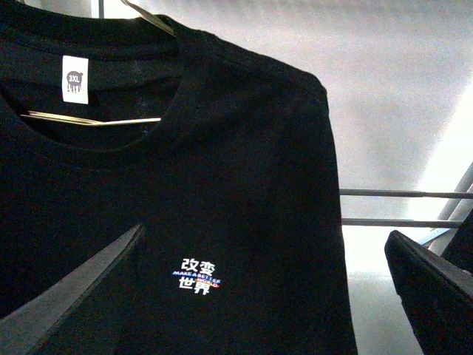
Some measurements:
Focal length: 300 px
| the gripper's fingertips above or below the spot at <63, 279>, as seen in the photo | above |
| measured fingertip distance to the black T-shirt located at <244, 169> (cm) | 15.6 |
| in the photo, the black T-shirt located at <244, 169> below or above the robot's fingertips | above |
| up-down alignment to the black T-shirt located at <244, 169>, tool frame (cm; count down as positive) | 5.2 |
